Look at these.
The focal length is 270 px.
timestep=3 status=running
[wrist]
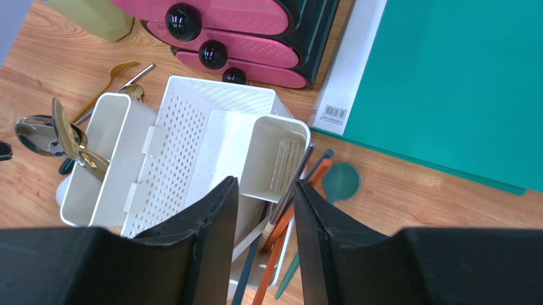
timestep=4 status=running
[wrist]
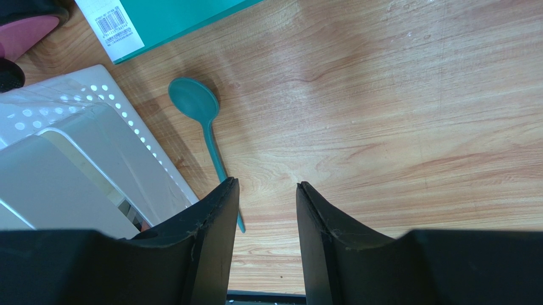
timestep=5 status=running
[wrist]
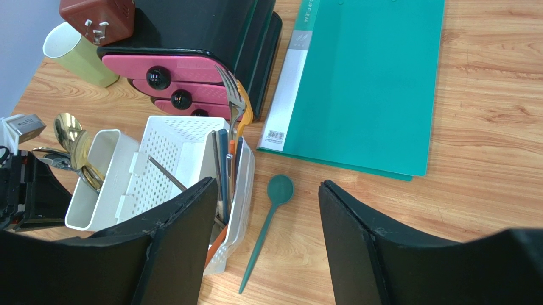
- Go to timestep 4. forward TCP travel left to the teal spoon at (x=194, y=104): 9 centimeters.
